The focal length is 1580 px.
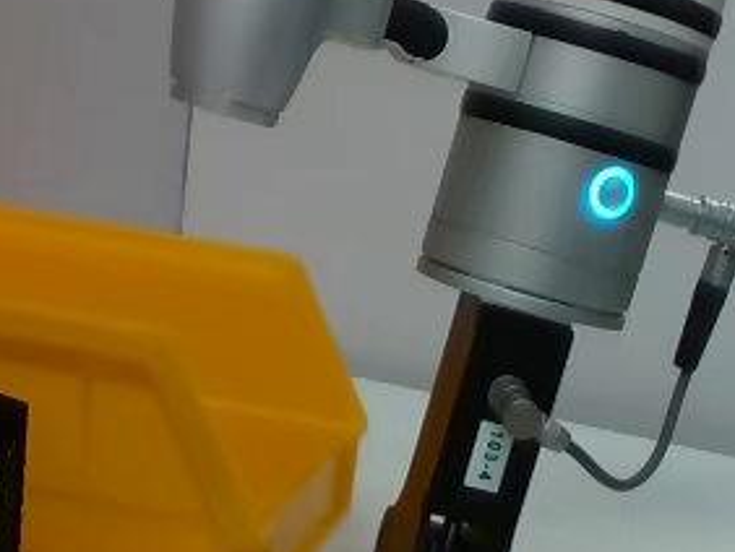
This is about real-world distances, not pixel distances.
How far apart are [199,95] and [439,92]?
528mm

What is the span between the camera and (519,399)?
1.244ft

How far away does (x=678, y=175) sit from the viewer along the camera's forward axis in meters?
0.853

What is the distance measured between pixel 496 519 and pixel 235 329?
235 mm

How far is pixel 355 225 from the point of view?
90.7 cm

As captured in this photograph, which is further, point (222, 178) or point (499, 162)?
point (222, 178)

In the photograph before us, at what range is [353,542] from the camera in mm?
650

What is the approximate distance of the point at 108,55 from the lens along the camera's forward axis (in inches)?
32.53

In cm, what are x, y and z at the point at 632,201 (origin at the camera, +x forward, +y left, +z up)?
(38.0, -6.3, 1.8)

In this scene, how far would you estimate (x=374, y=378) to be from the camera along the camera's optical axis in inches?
36.24

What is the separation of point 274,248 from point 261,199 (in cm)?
2.9

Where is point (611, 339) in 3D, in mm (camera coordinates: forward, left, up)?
(878, -136, -35)

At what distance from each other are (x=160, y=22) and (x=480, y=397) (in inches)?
20.99

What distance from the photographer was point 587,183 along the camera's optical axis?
37.6 centimetres

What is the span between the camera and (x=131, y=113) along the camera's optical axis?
2.817ft

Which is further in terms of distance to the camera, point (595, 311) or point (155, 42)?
point (155, 42)

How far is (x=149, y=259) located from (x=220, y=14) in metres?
0.261

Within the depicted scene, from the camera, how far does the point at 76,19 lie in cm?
78.9

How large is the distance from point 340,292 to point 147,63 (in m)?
0.168

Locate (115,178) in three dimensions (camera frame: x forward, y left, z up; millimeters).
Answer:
(856, 133, 51)
